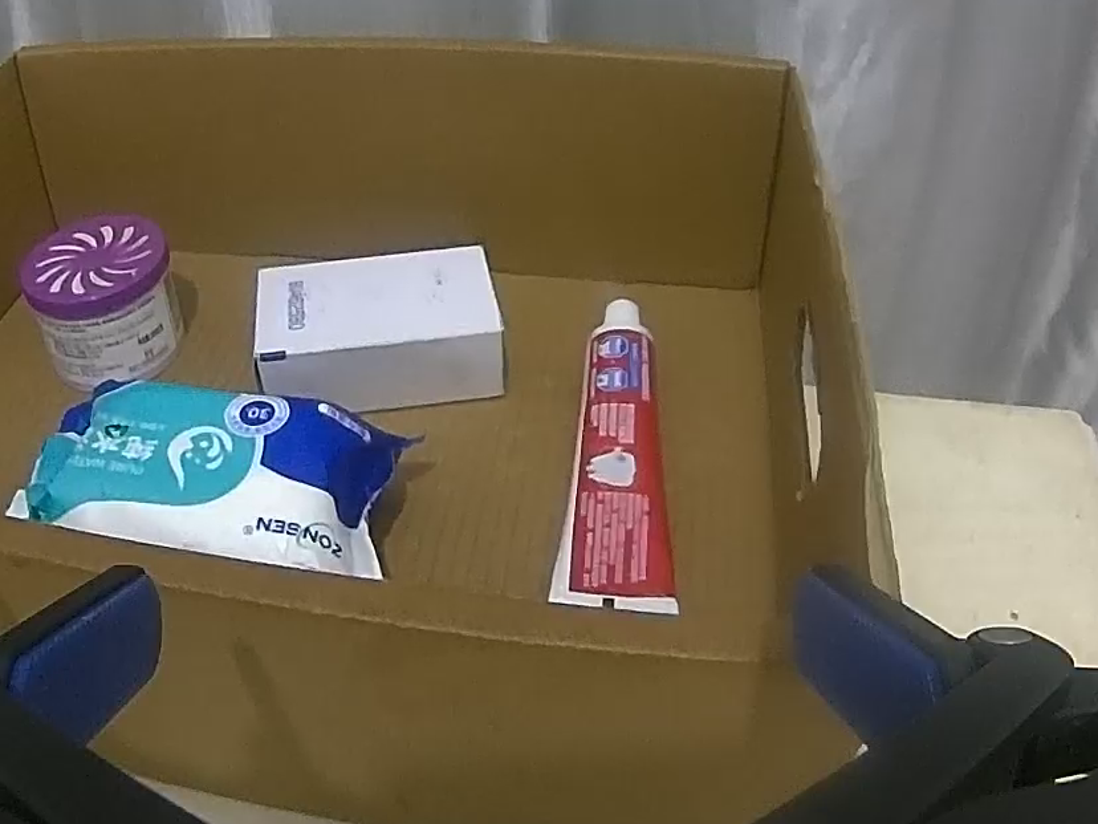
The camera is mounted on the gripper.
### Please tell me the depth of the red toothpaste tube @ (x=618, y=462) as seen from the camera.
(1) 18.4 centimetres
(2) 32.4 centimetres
(2)

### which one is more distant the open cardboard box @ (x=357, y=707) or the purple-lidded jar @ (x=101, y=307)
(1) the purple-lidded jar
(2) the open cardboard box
(1)

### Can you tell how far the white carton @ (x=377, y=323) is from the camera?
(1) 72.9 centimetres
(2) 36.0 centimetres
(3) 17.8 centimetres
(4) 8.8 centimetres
(2)

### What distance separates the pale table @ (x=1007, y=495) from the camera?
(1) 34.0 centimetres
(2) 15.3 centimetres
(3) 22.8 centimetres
(1)

